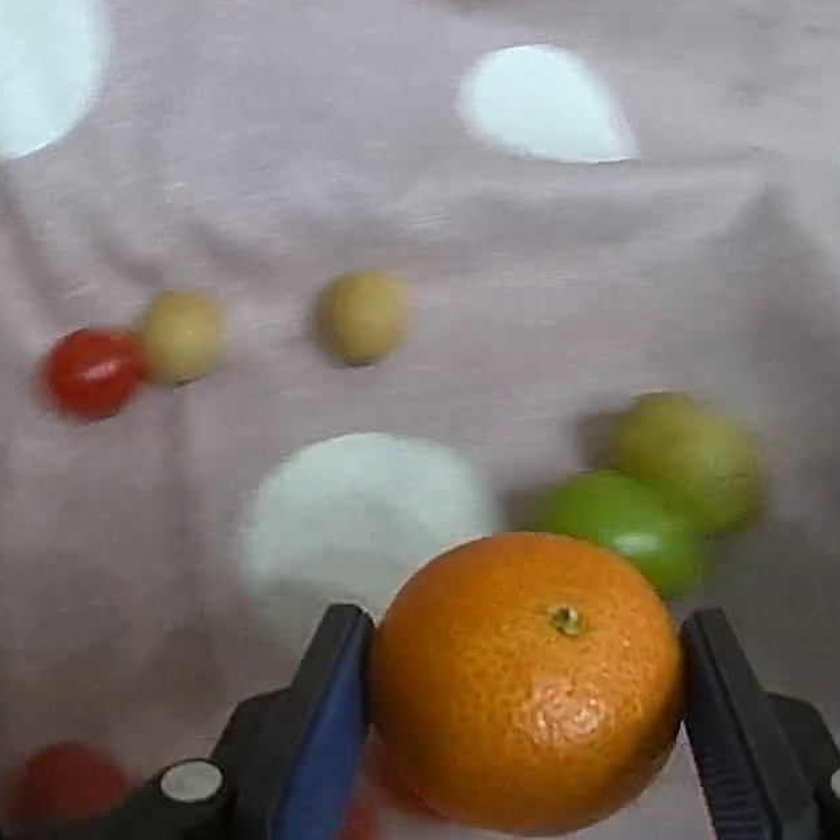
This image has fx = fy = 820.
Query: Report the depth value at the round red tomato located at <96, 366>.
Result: 0.202 m.
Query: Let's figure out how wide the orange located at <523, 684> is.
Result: 0.042 m.
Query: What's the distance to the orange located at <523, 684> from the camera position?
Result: 0.096 m.
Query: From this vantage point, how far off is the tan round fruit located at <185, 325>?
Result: 0.215 m.
